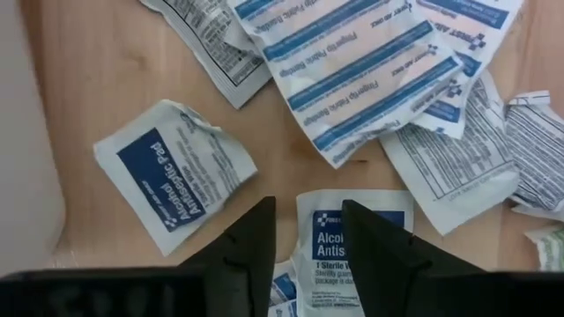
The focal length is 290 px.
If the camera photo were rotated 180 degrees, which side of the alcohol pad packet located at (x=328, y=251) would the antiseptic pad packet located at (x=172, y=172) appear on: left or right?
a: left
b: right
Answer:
b: right
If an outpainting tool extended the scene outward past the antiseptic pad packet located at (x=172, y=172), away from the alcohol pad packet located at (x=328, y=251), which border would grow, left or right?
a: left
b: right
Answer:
a: left
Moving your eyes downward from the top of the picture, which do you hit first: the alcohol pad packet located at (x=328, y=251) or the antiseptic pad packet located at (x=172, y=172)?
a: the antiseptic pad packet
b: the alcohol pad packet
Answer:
a: the antiseptic pad packet
